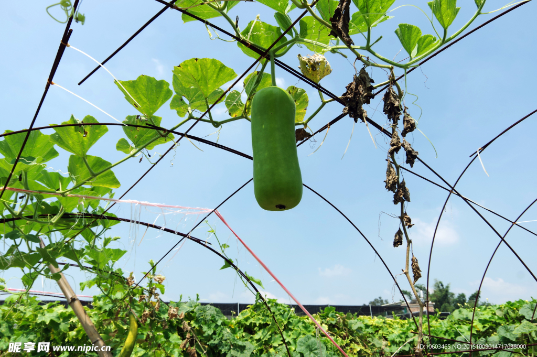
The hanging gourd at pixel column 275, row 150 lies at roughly 89.8 centimeters from the camera.
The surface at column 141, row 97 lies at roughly 122.9 centimeters from the camera.
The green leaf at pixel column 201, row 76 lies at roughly 116.7 centimeters from the camera.
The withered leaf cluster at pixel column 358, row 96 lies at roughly 100.4 centimeters from the camera.
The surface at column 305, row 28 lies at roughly 109.3 centimeters from the camera.
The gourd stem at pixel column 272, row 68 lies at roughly 98.2 centimeters from the camera.
